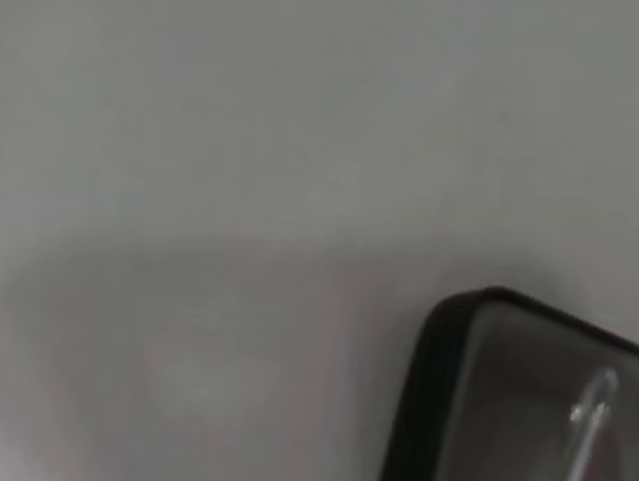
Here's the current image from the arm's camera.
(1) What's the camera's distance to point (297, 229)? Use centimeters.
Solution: 24.9 cm
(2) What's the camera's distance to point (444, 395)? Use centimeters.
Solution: 25.1 cm
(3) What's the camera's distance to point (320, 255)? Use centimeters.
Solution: 25.1 cm
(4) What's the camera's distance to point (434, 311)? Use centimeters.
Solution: 26.0 cm
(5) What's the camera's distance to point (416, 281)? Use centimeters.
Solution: 25.9 cm
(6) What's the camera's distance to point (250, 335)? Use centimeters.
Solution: 24.3 cm
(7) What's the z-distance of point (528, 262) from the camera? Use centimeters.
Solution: 27.2 cm
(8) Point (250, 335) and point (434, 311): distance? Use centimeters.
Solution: 3.7 cm
